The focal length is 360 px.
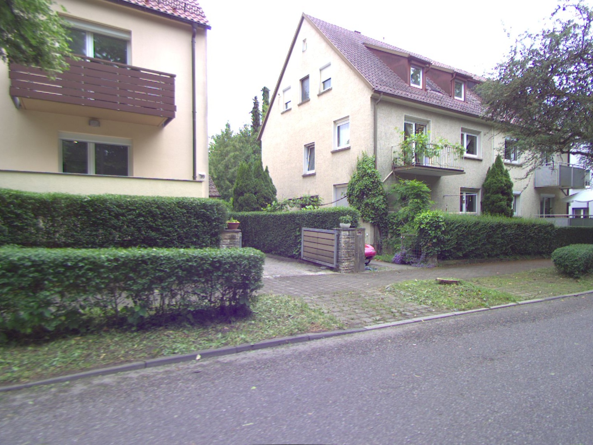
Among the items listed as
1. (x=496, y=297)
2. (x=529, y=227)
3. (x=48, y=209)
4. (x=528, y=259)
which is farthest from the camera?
(x=529, y=227)

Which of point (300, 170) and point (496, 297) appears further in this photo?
point (300, 170)

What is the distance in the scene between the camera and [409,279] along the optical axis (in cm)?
828

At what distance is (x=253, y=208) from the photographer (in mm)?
17902

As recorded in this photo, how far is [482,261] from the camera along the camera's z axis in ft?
44.2

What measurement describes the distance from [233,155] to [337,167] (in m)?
14.6

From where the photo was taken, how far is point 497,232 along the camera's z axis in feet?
49.4

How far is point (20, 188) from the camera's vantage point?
7.22 meters

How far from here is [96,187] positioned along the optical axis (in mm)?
8029

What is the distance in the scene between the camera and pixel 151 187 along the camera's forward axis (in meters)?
8.64

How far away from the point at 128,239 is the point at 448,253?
36.0 ft

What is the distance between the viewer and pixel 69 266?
4.00 metres

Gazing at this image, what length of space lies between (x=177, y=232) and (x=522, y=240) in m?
15.0

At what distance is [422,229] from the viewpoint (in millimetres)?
12701

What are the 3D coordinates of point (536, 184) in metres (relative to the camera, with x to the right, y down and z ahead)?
(14.91, -2.27, 22.73)

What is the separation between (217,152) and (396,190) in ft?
63.9

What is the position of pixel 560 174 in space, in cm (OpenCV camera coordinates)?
(1557, -270, 2166)

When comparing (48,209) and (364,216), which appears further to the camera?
(364,216)

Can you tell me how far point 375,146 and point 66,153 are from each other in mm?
11731

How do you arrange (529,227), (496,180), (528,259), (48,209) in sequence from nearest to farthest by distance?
(48,209)
(528,259)
(529,227)
(496,180)

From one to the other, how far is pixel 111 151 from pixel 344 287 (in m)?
10.4

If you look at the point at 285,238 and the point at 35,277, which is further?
the point at 285,238

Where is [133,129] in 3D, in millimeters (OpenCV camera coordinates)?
(-4564, -2498, 10224)
